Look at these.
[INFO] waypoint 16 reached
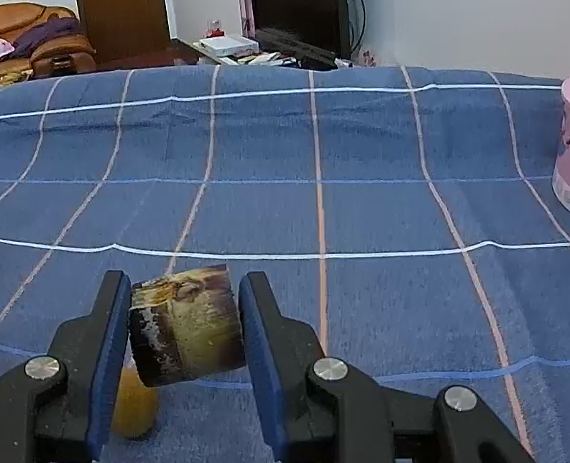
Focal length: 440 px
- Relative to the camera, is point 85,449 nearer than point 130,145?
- yep
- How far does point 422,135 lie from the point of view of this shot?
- about 35.3 cm
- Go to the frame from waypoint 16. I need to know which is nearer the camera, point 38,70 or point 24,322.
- point 24,322
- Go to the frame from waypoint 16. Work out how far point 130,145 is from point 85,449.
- about 34.6 cm
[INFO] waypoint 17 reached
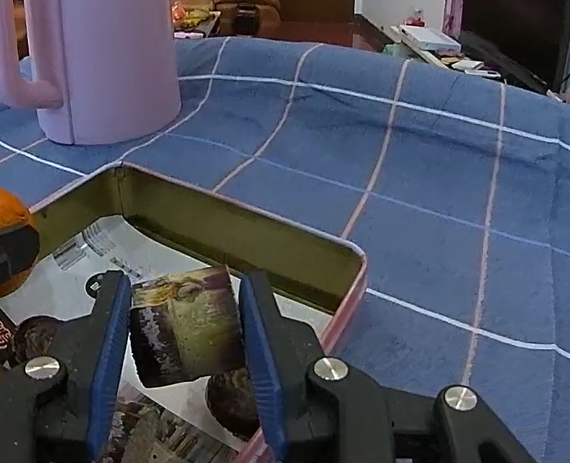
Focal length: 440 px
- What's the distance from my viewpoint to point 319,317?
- about 20.8 cm
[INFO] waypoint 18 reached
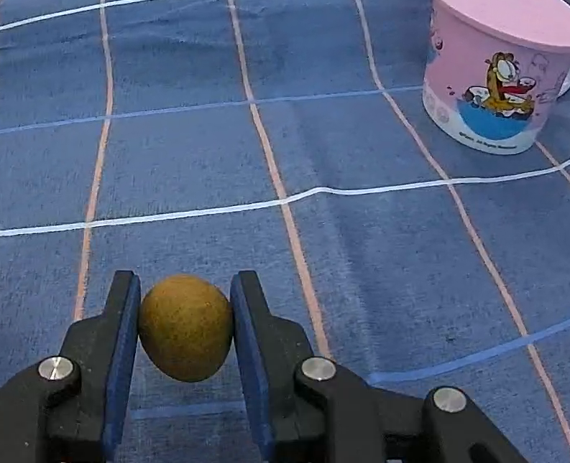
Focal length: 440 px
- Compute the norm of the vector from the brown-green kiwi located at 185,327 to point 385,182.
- about 14.0 cm
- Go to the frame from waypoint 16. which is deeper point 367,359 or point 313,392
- point 367,359
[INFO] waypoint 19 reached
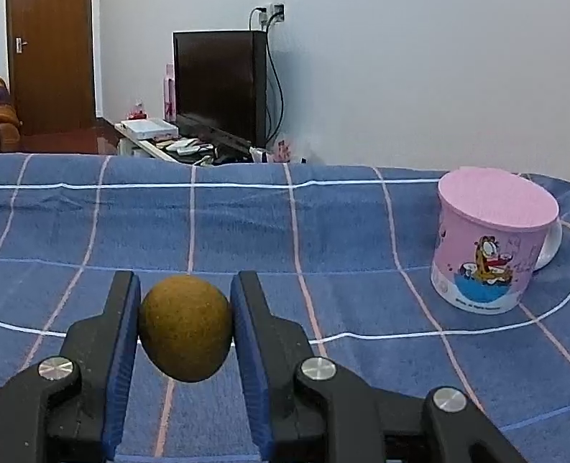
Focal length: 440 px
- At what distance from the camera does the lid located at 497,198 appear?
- about 30.7 cm
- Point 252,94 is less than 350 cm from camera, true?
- yep
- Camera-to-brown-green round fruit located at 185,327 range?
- about 10.7 cm
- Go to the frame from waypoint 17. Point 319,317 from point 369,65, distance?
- about 23.8 cm
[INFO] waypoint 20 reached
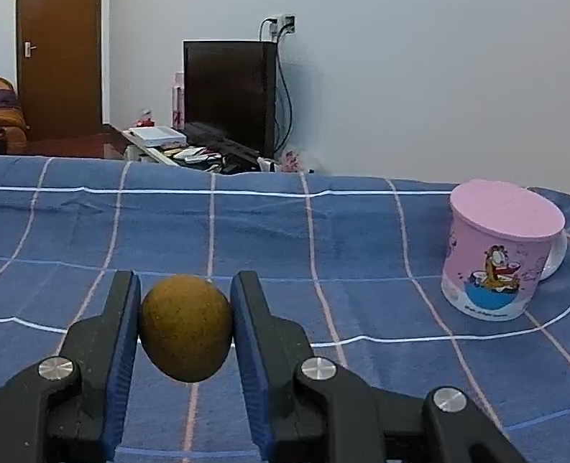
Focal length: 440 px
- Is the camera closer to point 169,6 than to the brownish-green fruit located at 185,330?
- nope
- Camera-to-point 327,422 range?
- about 7.1 cm
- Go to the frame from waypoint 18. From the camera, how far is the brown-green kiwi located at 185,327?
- about 10.7 cm
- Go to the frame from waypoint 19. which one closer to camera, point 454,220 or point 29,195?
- point 454,220
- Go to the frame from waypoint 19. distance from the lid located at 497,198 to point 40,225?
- about 38.9 cm
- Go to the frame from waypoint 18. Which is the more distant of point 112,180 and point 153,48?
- point 153,48
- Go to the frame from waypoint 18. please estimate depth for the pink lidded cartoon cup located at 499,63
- about 19.7 cm
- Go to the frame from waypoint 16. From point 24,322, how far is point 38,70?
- about 310.4 cm
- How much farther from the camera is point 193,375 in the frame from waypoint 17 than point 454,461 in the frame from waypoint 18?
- 5.5 cm
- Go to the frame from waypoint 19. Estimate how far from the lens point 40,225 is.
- about 35.9 cm
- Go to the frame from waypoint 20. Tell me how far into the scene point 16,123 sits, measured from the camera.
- about 280.0 cm
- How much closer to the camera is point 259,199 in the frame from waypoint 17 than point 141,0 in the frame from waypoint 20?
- 263.0 cm
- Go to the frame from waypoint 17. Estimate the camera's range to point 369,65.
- about 35.5 cm
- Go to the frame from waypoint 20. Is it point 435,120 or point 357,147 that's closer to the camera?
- point 435,120
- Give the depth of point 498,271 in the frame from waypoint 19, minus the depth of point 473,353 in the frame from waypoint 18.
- 14.2 cm
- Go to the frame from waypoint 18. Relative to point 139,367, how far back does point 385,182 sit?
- about 7.4 cm
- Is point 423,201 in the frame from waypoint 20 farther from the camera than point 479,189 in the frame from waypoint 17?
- yep
